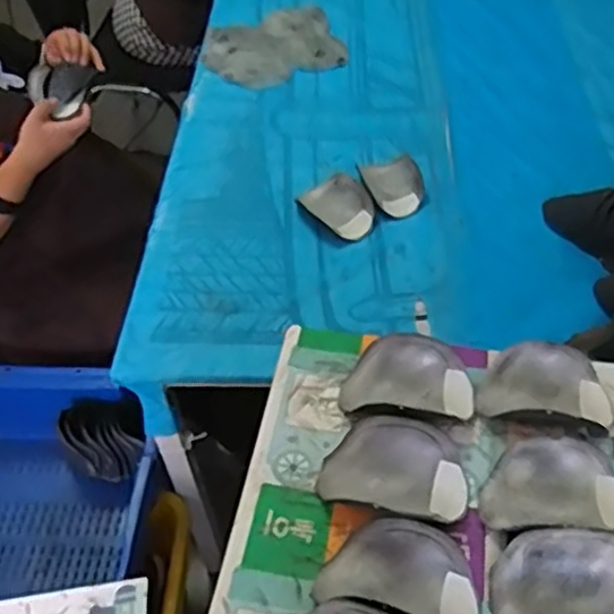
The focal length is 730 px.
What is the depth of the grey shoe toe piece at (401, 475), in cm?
70.5
